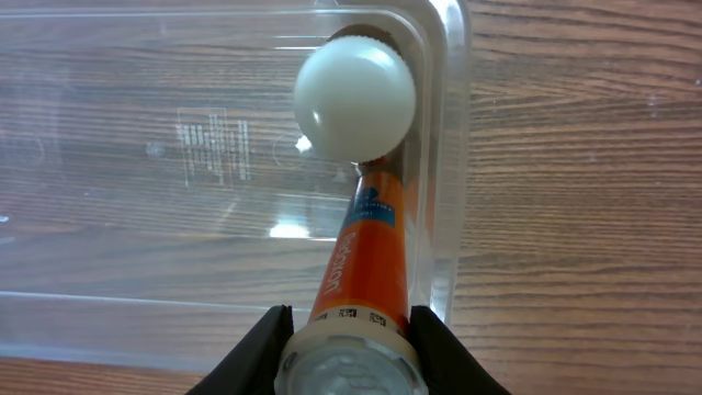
1. Give me the direct distance from the spot at column 374, row 20 to the orange tube at column 362, row 247. I need it in cm.
~13.0 cm
2. Can you measure the spot at column 88, row 279 to the spot at column 330, row 230? I need it in cm.
~18.0 cm
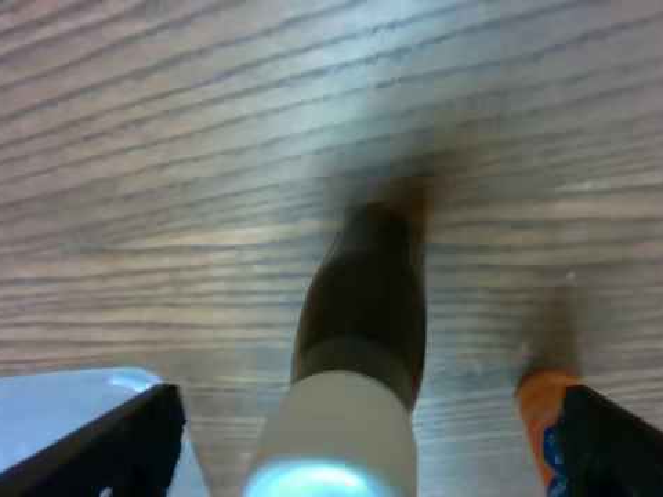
3. Give me the direct distance from the spot at column 354, row 89 to the spot at column 507, row 76. I need it in cm.
~5.2 cm
4. Can you measure the spot at column 252, row 58 to the spot at column 647, row 181? I need it in cm.
~14.6 cm
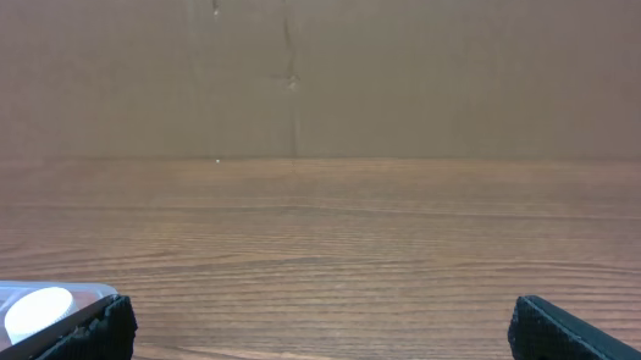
5. Give me the direct distance from the spot at column 454, row 255 to the bottle caps at column 38, row 314. I need it in cm.
~35.1 cm
6. Can you measure the spot at column 309, row 254 to the spot at column 172, row 144? I need it in cm.
~36.4 cm
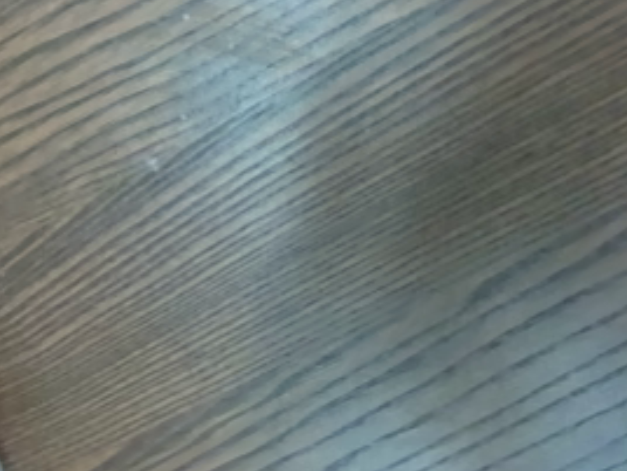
7. Give me the direct distance from the spot at column 249, row 31 to the spot at column 125, row 104. I need it in cm.
~5.3 cm
8. Can you measure the spot at column 609, row 401 to the spot at column 422, row 277? I need it in cm.
~8.1 cm
